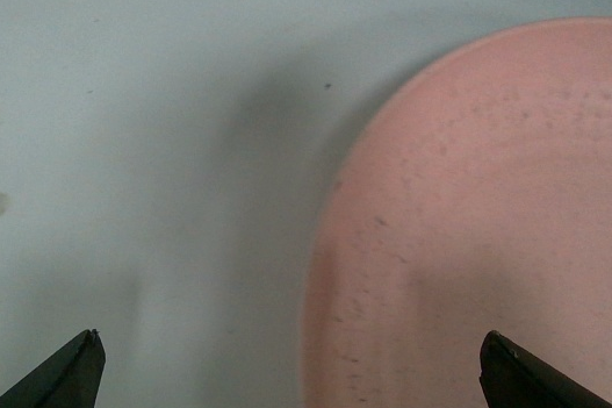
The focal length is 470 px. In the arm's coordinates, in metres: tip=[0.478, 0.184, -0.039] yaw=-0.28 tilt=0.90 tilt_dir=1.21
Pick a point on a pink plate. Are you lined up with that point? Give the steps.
Pink plate: at (466, 224)
Where the gripper would land, going straight down: (254, 355)
Offset right in the image ≈ 0.068 m
Offset up in the image ≈ 0.042 m
Image right, in the arm's axes = (cos(yaw), sin(yaw)) = (cos(-0.28), sin(-0.28)) = (0.961, -0.276)
Image up, in the arm's axes = (-sin(yaw), cos(yaw)) = (0.276, 0.961)
Move = offset right × image right + offset up × image up = 0.068 × (0.961, -0.276) + 0.042 × (0.276, 0.961) = (0.077, 0.022) m
Target = tip + move = (0.478, 0.184) + (0.077, 0.022) = (0.555, 0.206) m
Length of the move = √(0.077² + 0.022²) = 0.080 m
Lined up (within 0.02 m)? 0.080 ≥ 0.02, so no
